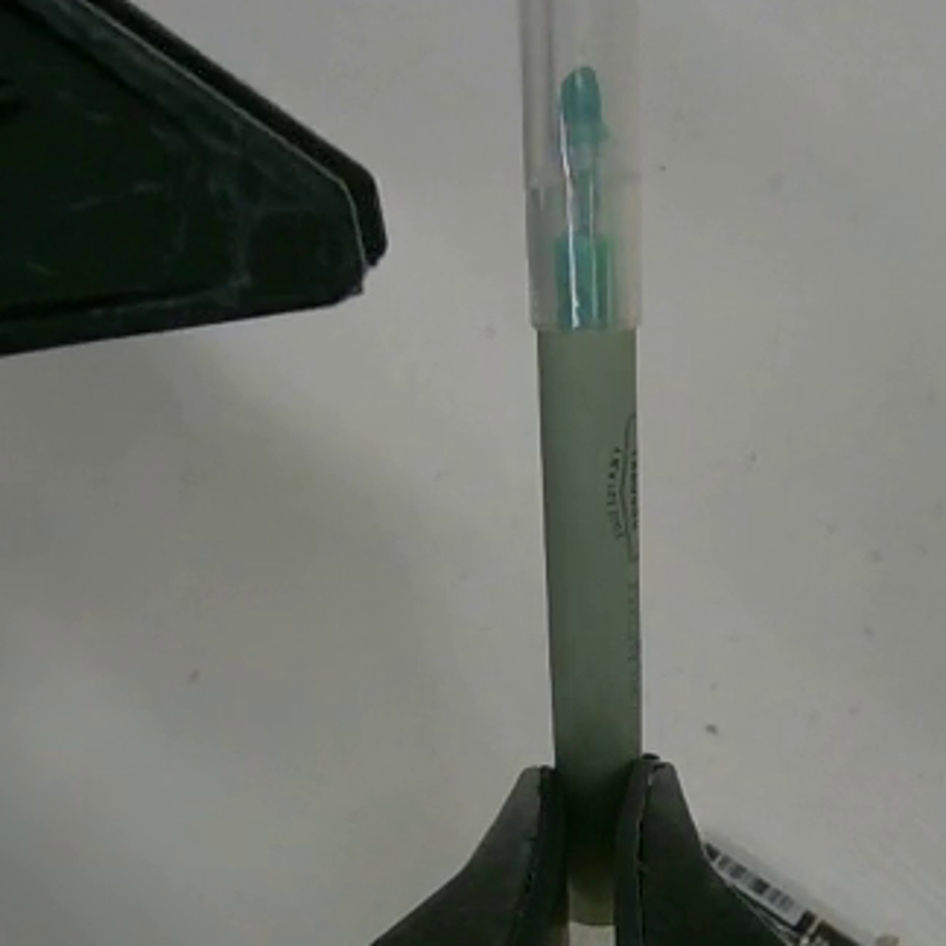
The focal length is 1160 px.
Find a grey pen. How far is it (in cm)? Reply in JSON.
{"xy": [579, 398], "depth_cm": 13.0}
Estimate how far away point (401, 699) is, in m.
0.334
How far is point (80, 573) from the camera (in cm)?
37.1
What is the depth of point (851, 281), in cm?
31.4
